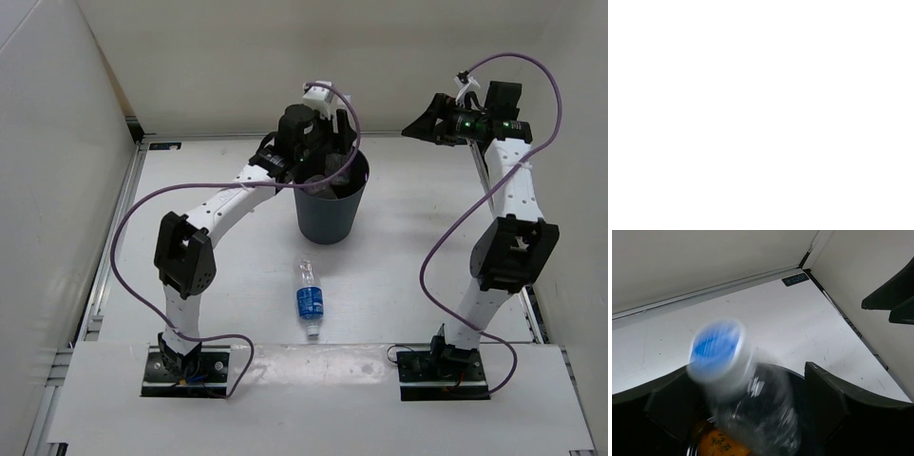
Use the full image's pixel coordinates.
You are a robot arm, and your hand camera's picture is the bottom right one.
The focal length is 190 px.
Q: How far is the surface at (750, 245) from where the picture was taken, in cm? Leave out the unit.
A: 47.2
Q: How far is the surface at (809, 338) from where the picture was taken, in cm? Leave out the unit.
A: 52.5
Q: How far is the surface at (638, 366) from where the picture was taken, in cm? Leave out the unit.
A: 37.4
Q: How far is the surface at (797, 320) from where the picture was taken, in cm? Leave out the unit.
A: 54.2
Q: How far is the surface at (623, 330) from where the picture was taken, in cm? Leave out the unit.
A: 39.8
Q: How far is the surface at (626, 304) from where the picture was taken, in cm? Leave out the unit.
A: 41.5
